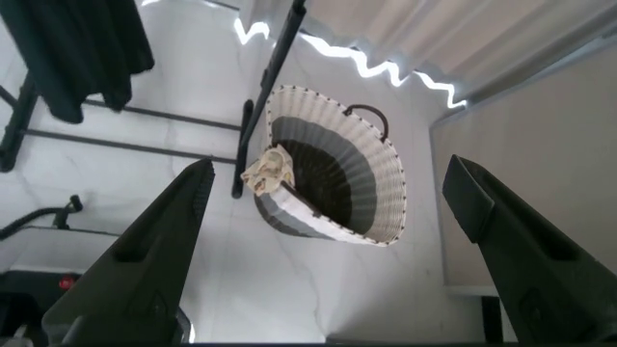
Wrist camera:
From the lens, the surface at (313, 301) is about 116.2 centimetres away.
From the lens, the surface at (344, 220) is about 113.5 centimetres away.
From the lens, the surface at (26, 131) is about 98.7 centimetres away.
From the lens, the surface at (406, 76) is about 154.2 centimetres away.
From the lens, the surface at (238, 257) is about 111.5 centimetres away.
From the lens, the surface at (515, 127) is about 121.1 centimetres away.
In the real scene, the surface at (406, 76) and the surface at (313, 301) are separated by 112.9 centimetres, point to point.
